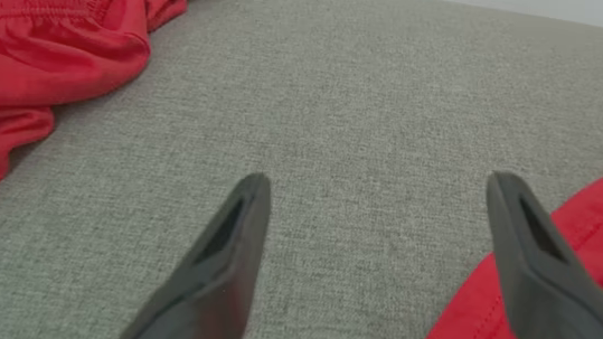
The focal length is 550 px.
Which one is closer up, pixel column 559, row 320 or pixel column 87, row 325? pixel column 559, row 320
Figure out whether pixel column 36, row 261 or pixel column 336, row 113 is nearer the camera. pixel column 36, row 261
Next, the distance between pixel column 87, row 325 and pixel column 36, row 261. (in mm) Roughly is fine. 31
ok so pixel column 561, row 279 and pixel column 87, row 299, which one is further away from the camera in this shot pixel column 87, row 299
How far does pixel column 408, row 321 lie from the point of view of this shot, in mm? Roughly is fine. 178
If you measured straight from pixel column 408, row 321 to pixel column 336, row 113 with a ruler, what would you get, in mm? Roughly is fine. 110
